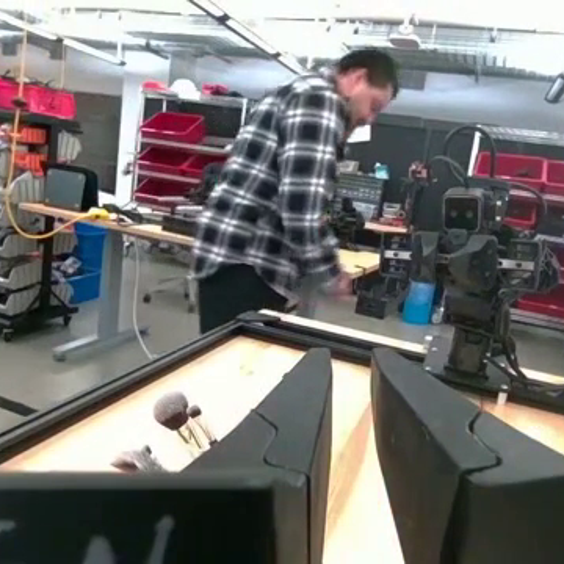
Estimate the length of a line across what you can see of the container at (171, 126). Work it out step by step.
Physical size ~ 62.4 cm
Opposite edges: (143, 123), (204, 130)
Apparent size = sqrt((204 - 143)**2 + (130 - 123)**2) = 61 px
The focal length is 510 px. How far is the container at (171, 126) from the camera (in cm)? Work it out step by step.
Distance from the camera = focal length * physical size / apparent size = 510 * 62.4 / 61 = 521.7 cm
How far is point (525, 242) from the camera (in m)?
0.569
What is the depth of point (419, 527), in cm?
7.5
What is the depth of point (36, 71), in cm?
515.8
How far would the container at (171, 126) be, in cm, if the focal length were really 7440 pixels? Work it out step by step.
Distance from the camera = focal length * physical size / apparent size = 7440 * 62.4 / 61 = 7610.8 cm
